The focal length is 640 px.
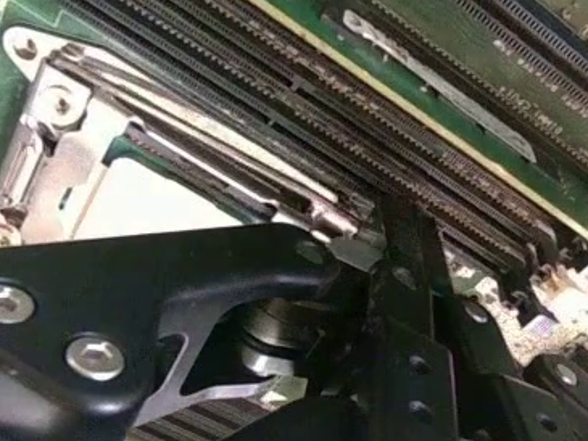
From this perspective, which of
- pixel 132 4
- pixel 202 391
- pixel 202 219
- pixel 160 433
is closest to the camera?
pixel 202 391

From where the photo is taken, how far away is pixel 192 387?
0.101 meters

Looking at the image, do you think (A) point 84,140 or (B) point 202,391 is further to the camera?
(A) point 84,140

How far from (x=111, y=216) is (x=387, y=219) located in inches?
2.74

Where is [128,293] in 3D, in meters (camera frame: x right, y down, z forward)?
(-0.021, 0.010, 0.085)

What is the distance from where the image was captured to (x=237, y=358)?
10.8 cm

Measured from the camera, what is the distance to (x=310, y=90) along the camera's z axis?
14.4 centimetres

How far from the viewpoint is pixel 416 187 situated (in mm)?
156

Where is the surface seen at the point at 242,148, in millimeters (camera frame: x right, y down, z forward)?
(-12, -17, 156)

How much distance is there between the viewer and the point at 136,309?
0.083 metres

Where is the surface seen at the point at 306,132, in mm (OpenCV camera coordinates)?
(3, -20, 150)

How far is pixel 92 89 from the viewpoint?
150 mm

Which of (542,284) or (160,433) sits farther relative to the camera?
(160,433)

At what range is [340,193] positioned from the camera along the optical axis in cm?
15.7

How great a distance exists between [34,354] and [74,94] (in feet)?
0.308

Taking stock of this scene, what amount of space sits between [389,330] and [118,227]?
94 millimetres

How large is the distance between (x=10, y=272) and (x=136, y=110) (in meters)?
0.079

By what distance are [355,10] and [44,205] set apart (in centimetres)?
9.3

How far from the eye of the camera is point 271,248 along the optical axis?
11.0 centimetres

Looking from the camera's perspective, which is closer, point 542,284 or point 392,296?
point 392,296

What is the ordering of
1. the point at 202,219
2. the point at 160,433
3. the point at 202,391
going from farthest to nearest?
the point at 160,433 → the point at 202,219 → the point at 202,391

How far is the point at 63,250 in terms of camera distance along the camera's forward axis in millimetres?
88

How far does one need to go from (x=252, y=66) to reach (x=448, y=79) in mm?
43
